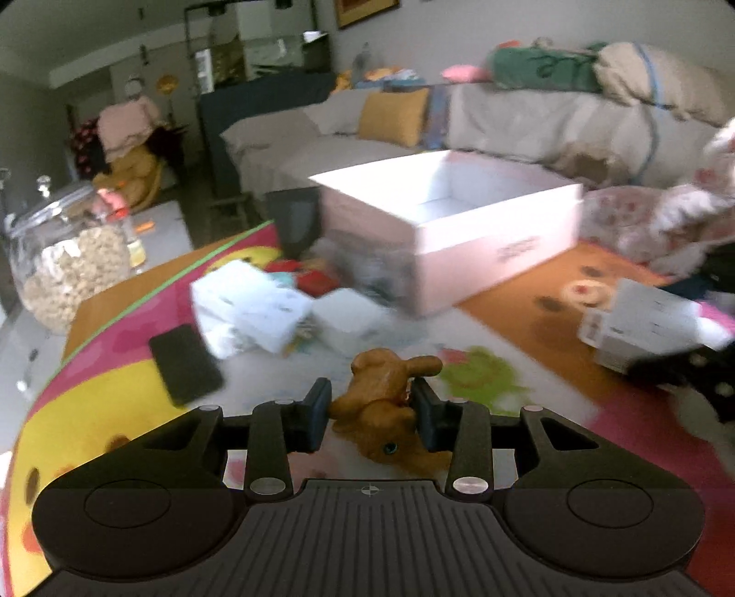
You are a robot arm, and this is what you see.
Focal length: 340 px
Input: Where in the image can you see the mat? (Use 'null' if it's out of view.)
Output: (92, 395)
